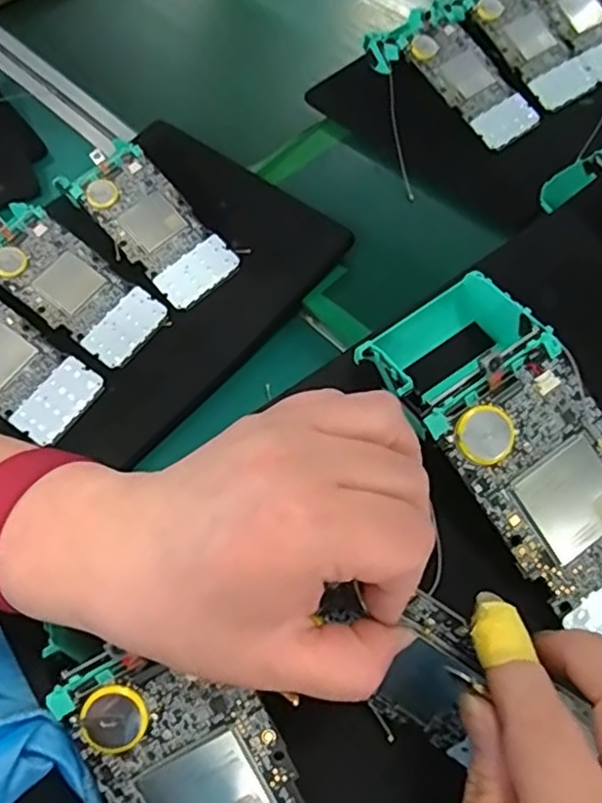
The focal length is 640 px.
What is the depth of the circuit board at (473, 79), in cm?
58.2
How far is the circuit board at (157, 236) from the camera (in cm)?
51.9
